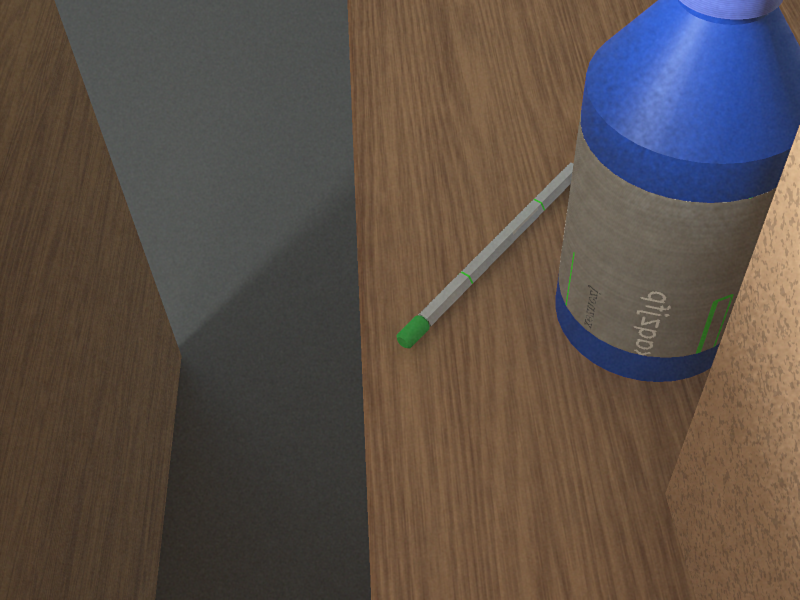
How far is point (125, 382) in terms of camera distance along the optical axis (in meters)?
1.075

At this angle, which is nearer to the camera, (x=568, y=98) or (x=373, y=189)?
(x=373, y=189)

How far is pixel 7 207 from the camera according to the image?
2.536ft

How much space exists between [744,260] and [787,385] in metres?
0.095

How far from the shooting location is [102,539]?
0.957 m

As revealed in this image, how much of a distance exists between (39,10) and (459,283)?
2.202 feet

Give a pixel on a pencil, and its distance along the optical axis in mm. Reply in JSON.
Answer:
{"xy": [483, 260], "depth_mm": 376}

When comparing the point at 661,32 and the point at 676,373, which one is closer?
the point at 661,32

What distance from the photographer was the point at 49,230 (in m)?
0.866

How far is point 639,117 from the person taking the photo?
0.884 ft

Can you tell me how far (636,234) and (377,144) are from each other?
16.8cm

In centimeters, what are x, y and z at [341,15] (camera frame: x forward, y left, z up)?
(188.3, 11.5, 55.7)

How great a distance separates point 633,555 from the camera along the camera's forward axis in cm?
30.4

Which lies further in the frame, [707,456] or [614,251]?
[614,251]

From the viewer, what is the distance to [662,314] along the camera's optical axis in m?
0.316

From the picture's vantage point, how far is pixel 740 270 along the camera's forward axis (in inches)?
11.97

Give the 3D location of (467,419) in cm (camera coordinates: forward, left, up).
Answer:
(33.8, -2.4, -4.2)
